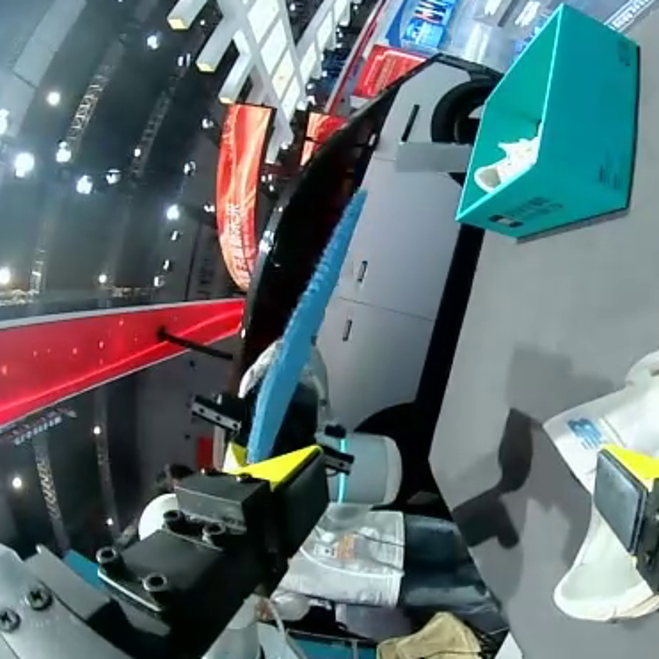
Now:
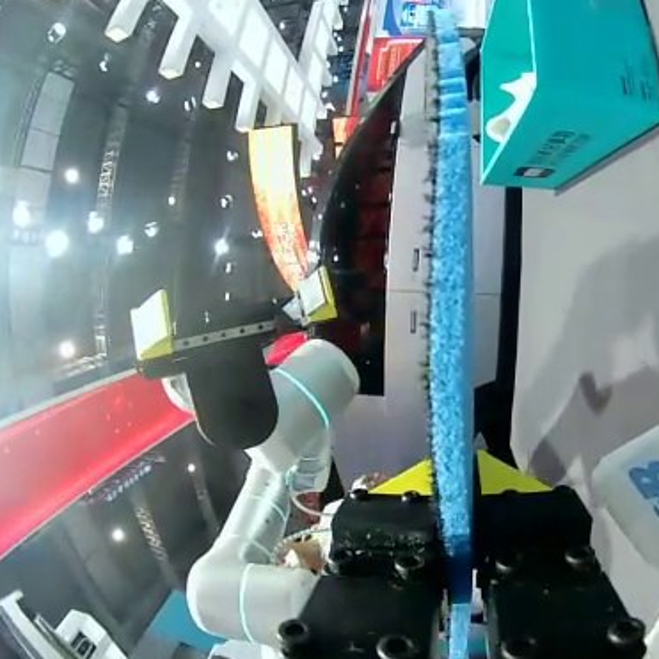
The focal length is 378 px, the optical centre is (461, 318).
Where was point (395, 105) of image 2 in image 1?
[379, 118]
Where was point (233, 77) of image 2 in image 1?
[232, 45]
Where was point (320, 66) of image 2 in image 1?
[314, 57]
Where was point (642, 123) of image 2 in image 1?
[606, 206]
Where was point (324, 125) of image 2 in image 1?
[300, 116]
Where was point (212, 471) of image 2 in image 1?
[114, 438]
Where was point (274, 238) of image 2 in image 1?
[224, 217]
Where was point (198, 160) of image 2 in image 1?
[173, 119]
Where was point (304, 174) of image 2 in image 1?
[269, 161]
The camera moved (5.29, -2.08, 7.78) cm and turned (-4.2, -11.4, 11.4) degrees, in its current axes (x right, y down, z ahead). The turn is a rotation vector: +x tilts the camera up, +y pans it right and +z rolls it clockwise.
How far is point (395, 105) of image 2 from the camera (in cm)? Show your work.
In image 1: (379, 118)
Lens distortion: too large to triangulate
Depth by eye ≈ 244.2 cm
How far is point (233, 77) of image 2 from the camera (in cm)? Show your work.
In image 1: (232, 45)
Lens distortion: too large to triangulate
Depth by eye ≈ 509.9 cm
